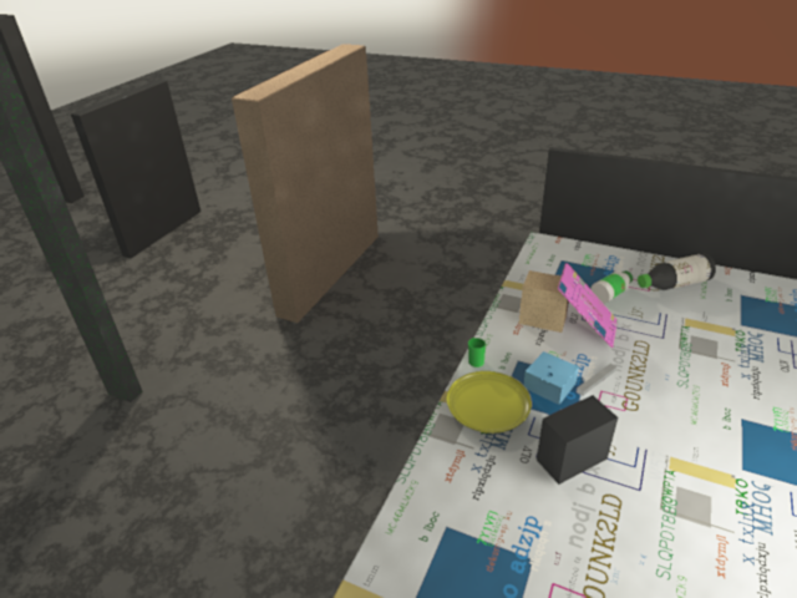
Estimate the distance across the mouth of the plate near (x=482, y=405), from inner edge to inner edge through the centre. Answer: 145 millimeters.
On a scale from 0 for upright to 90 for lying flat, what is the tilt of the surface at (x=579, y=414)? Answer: 90 degrees.
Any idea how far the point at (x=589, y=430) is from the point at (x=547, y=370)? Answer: 197 millimeters.
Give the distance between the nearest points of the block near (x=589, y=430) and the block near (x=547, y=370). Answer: 76 millimeters.
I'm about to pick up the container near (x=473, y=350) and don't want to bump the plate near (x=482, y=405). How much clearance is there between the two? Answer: 25 millimeters.
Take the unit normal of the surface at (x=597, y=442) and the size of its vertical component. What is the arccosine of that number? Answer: 90 degrees.
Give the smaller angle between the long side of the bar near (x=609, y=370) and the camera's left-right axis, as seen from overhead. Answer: 39 degrees.
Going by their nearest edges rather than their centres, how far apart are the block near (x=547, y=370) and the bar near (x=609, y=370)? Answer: 11 millimeters.
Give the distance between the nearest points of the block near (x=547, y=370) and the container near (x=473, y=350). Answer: 90 millimeters.
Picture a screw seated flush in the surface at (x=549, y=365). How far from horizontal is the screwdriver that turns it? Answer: 90 degrees.
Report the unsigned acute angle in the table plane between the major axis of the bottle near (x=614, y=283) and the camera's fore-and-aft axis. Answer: 53 degrees.
